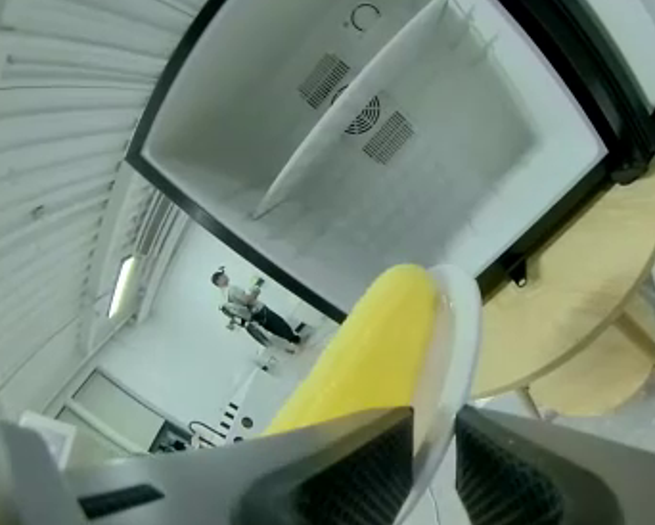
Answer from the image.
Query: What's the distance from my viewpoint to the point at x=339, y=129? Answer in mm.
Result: 441 mm
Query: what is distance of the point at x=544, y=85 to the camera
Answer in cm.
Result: 23.2 cm
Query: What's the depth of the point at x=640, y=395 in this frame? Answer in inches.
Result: 17.5 in
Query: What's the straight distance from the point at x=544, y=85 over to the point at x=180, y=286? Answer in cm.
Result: 508.7 cm
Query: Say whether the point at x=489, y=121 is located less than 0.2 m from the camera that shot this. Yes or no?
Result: no
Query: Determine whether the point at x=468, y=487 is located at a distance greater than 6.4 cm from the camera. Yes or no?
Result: yes
